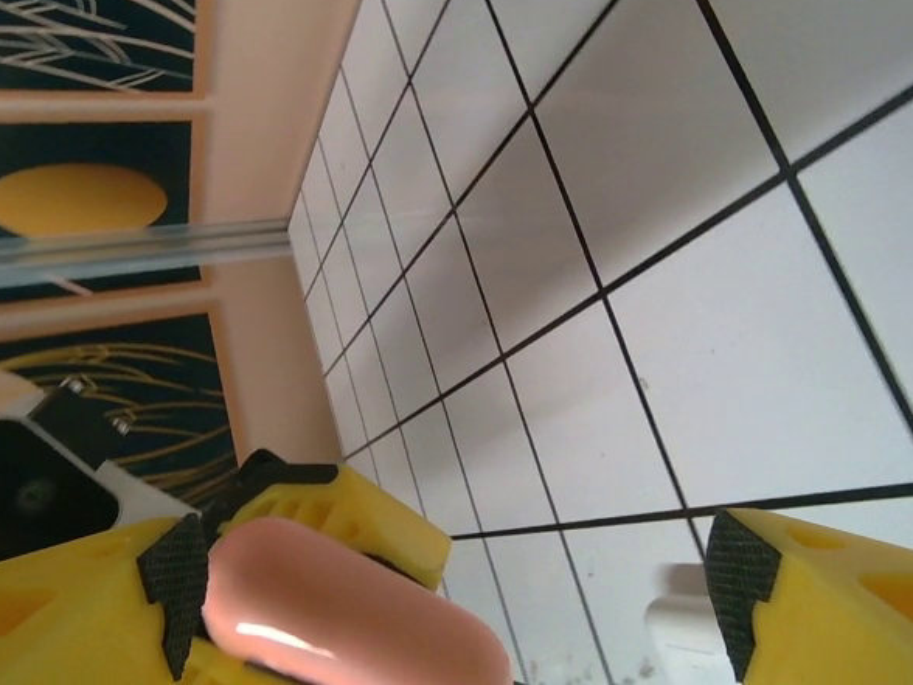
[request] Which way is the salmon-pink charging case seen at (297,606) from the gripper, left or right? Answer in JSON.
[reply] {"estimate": "left"}
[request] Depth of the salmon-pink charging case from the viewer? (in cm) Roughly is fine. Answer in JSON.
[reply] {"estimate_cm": 10}
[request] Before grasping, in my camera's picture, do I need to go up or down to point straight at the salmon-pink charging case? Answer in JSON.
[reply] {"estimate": "down"}
